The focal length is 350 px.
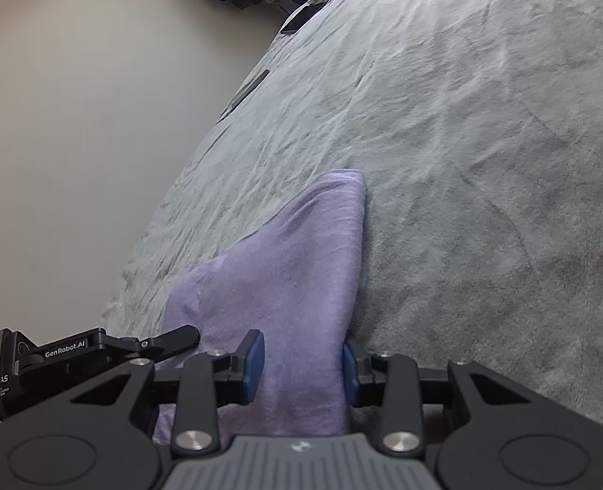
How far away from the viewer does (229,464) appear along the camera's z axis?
4.9 cm

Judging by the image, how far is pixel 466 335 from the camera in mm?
112

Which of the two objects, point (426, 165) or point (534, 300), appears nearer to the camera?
point (534, 300)

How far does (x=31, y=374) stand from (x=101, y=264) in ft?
4.36

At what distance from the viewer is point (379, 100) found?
0.871 feet

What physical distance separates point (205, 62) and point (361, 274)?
203.1cm

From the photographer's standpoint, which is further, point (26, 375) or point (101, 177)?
point (101, 177)

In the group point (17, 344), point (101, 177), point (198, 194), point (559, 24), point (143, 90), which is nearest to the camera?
point (559, 24)

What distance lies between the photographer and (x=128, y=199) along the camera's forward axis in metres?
1.46

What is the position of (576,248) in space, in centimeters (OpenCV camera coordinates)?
(9.2, 0.1, 9.2)

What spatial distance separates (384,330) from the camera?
0.14m

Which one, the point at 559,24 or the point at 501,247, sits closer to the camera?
the point at 501,247

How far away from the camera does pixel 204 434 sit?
57mm

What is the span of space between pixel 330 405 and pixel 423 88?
0.707 feet

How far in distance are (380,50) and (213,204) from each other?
30.5 cm

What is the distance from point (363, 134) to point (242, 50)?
6.854ft

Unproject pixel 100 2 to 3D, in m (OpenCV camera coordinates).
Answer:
(-1.145, -1.399, 1.417)

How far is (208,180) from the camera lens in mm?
617

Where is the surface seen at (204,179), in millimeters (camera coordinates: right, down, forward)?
(-190, -129, 666)

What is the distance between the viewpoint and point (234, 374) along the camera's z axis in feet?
0.31

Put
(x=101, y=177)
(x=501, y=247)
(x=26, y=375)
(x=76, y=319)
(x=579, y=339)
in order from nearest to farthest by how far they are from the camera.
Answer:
1. (x=579, y=339)
2. (x=501, y=247)
3. (x=26, y=375)
4. (x=76, y=319)
5. (x=101, y=177)

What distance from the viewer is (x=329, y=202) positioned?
184 millimetres

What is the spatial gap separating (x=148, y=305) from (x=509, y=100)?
508 mm
